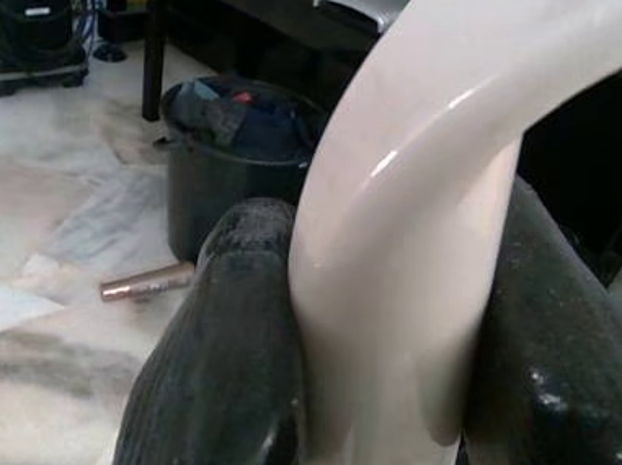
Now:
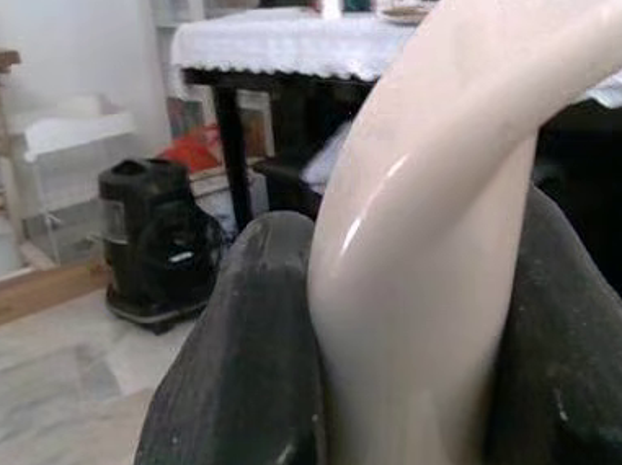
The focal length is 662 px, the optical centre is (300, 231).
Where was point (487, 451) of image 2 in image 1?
on the gripper
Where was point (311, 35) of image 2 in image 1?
out of view
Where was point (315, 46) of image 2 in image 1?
out of view
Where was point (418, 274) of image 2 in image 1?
moved
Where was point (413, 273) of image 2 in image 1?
moved
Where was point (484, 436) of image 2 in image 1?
on the gripper
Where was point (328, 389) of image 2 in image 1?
on the gripper
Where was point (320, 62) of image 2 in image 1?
out of view
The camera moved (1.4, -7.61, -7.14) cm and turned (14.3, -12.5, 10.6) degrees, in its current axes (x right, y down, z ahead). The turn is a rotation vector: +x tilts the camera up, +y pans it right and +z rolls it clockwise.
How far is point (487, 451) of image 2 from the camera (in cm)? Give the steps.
Same point in image 1: it moves with the camera, so can't triangulate
Depth ≈ 7.5 cm
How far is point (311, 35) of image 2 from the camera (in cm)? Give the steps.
Same point in image 1: out of view, so can't triangulate
Depth ≈ 136.4 cm
